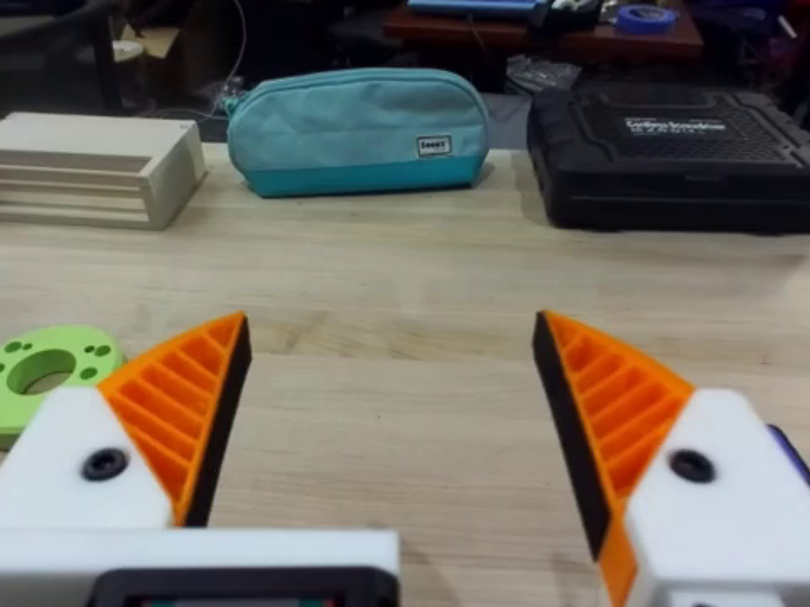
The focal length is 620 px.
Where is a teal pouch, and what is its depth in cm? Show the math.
Position in the image: (363, 125)
Endpoints: (226, 138), (489, 123)
Span in pixels = sqrt((489 - 226)^2 + (138 - 123)^2) = 263 px
Physical span ≈ 23.7 cm
Distance from the camera = focal length * physical span / span in pixels = 620 * 23.7 / 263 = 55.9 cm
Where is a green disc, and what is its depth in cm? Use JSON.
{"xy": [31, 375], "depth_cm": 38.1}
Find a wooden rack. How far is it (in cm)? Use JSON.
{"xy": [75, 166], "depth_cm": 53.2}
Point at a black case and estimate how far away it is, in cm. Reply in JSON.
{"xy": [682, 152], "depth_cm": 49.5}
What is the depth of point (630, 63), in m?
1.346
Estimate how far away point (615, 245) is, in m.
0.502
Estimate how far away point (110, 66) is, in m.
1.234
